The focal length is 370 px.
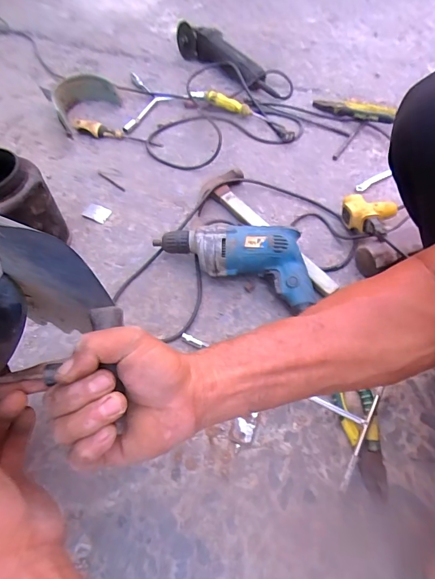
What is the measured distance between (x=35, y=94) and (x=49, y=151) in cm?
24.2

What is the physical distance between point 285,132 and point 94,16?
2.802 feet

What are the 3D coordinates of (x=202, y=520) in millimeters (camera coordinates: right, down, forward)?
(-18, 286, 463)

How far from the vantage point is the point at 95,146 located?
0.862 m

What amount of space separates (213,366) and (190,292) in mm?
354

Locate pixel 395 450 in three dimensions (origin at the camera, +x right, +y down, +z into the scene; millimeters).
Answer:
(238, 216, 502)

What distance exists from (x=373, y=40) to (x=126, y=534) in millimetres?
1354

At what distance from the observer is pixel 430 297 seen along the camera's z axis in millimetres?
301

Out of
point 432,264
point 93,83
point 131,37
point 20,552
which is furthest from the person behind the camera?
point 131,37

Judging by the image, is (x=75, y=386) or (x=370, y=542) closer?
(x=75, y=386)

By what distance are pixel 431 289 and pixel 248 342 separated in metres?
0.154

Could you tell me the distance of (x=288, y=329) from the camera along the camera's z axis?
314 mm

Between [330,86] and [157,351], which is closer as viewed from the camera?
[157,351]

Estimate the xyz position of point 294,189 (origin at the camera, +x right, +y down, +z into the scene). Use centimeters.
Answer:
(15.5, -20.2, 75.7)

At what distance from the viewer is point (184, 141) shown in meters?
0.865

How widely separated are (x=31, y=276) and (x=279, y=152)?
2.078 feet

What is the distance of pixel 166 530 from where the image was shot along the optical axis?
460mm

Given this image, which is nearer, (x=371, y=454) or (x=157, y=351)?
(x=157, y=351)

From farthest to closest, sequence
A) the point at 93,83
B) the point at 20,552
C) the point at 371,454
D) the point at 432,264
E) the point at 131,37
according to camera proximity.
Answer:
the point at 131,37 → the point at 93,83 → the point at 371,454 → the point at 432,264 → the point at 20,552

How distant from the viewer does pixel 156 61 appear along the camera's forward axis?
1075 millimetres

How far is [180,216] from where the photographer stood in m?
0.734

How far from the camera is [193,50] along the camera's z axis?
40.83 inches

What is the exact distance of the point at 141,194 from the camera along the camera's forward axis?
0.772 meters
